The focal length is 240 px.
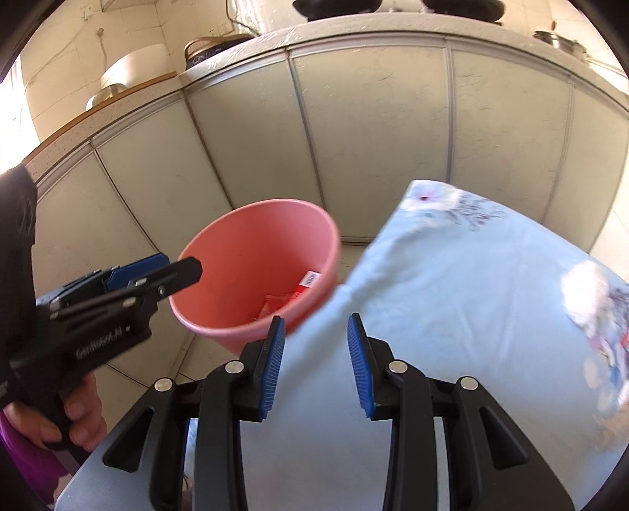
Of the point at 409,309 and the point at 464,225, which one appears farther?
the point at 464,225

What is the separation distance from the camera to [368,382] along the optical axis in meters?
0.07

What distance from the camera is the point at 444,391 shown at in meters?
0.07

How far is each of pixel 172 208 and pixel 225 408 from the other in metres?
0.74

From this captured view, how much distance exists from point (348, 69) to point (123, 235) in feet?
2.32

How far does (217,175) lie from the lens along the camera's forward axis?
817mm

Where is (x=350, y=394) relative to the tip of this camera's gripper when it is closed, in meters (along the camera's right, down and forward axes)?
(0.025, 0.066, 0.034)

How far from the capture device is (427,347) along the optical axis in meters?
0.17

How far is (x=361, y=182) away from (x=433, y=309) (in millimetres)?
578

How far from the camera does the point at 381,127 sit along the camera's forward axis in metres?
0.55

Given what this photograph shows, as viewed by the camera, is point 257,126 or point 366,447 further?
point 257,126

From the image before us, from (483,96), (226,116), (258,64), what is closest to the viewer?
(483,96)

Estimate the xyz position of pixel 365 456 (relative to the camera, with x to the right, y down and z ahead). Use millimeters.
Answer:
(35, 139, 127)

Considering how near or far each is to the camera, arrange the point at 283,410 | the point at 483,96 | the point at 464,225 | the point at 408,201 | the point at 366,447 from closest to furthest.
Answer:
the point at 366,447 < the point at 283,410 < the point at 464,225 < the point at 408,201 < the point at 483,96

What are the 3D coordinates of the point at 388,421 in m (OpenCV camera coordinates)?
(0.053, 0.118, 0.142)

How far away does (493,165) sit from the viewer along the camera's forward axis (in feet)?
1.68

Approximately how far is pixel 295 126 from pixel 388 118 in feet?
0.86

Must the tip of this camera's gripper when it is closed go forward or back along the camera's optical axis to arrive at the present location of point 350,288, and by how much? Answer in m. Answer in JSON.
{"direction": "forward", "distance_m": 0.091}

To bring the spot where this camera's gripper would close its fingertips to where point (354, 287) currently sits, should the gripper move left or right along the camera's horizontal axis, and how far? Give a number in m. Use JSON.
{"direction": "right", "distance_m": 0.034}

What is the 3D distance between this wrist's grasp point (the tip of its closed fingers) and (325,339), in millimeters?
72

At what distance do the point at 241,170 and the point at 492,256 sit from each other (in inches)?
30.90

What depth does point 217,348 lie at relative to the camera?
2.383 feet

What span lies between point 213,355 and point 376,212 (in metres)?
0.72

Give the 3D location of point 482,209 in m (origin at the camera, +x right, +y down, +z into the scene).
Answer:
(0.209, -0.063, 0.247)

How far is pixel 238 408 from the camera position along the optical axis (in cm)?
6.3

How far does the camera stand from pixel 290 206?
13.61 inches

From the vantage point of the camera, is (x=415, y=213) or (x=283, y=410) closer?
(x=283, y=410)
